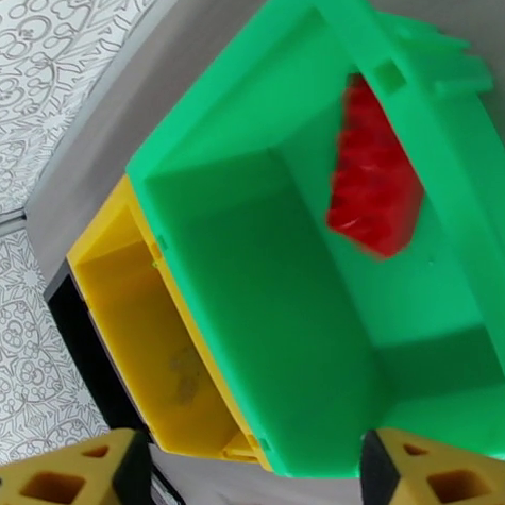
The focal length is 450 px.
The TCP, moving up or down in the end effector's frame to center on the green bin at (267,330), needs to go 3 cm down.
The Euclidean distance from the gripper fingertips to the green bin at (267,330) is 9 cm.
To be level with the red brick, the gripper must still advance 9 cm.
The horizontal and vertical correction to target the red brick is 4 cm to the right and 3 cm up.
